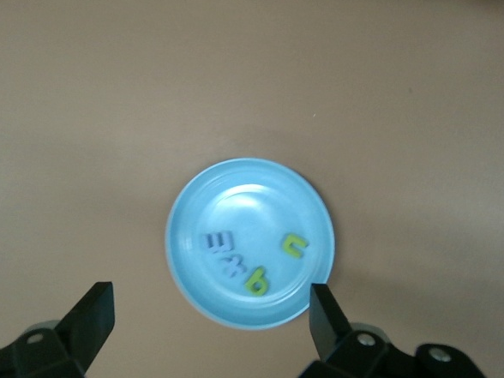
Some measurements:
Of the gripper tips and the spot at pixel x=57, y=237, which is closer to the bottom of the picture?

the gripper tips

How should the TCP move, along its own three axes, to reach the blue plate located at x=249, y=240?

right by 3.1 centimetres, down by 3.8 centimetres and forward by 24.2 centimetres

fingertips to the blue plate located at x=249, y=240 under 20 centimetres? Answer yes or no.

no

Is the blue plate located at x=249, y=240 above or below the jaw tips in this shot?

above

